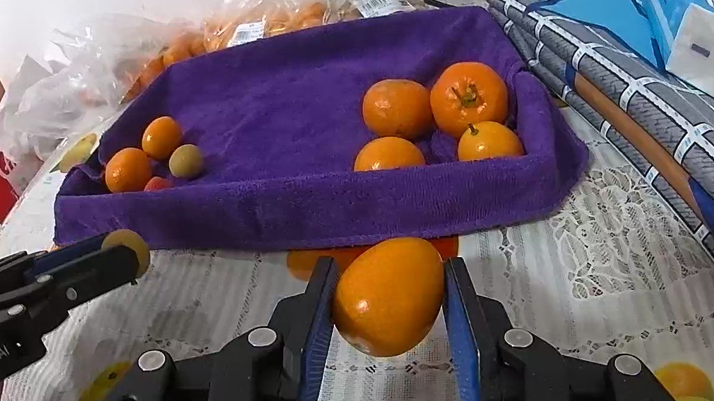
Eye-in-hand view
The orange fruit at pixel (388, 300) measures 0.032 m across.
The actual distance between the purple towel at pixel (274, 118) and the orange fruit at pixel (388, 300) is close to 0.209 m.
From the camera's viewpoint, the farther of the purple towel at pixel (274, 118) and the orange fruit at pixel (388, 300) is the purple towel.
